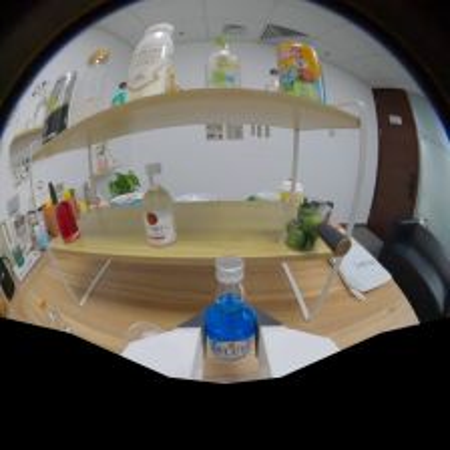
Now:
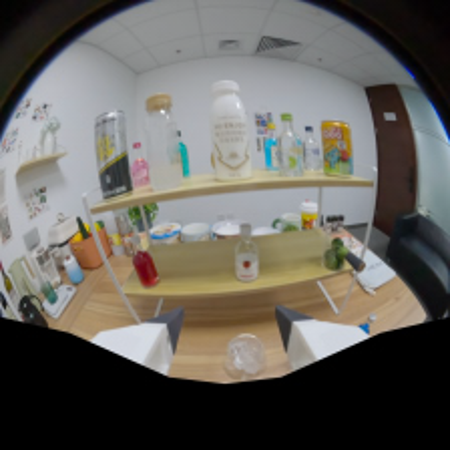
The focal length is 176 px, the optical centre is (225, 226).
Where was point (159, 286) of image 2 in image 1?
[77, 242]
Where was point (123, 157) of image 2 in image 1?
[62, 107]
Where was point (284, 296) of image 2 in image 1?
hidden
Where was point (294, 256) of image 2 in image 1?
[242, 226]
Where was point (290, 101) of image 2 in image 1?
hidden
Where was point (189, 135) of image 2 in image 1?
hidden
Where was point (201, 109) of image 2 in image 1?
hidden
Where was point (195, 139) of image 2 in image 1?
hidden
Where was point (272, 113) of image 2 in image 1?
hidden
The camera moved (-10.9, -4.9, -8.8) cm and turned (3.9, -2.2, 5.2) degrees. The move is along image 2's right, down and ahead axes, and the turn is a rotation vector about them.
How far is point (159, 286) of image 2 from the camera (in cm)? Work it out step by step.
Match in image 1: (77, 242)
Lens distortion: too large to triangulate
Depth by eye ≈ 29.8 cm
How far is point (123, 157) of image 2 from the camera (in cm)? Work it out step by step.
Match in image 1: (62, 107)
Lens distortion: too large to triangulate
Depth by eye ≈ 21.8 cm
